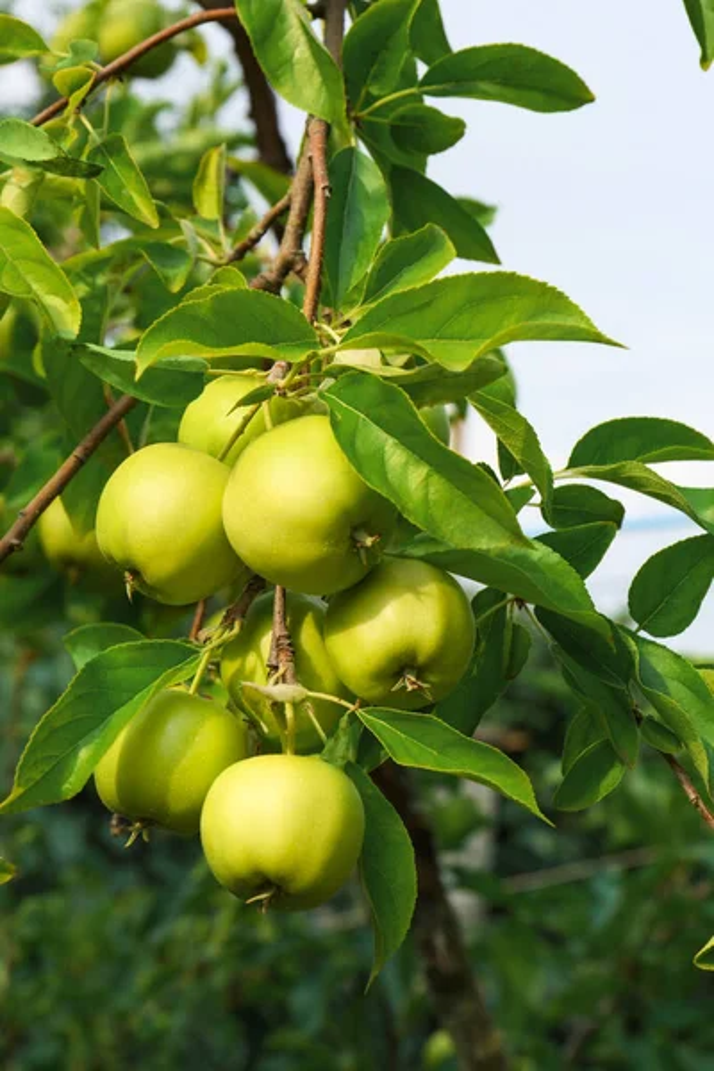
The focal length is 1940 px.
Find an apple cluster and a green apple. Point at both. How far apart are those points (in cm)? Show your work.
Apple cluster: at (331, 622), depth ~ 78.5 cm
Green apple: at (304, 511), depth ~ 73.0 cm
Difference across the image ~ 4.5 cm
Depth difference = 78.5 - 73.0 = 5.5 cm
Straight-line distance = sqrt(difference across the image**2 + depth difference**2) = sqrt(4.5**2 + 5.5**2) = 7.1 cm
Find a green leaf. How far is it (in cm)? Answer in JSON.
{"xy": [473, 318], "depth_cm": 71.4}
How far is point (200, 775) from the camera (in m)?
0.787
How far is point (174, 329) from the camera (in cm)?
71.3
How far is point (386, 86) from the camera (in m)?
0.926
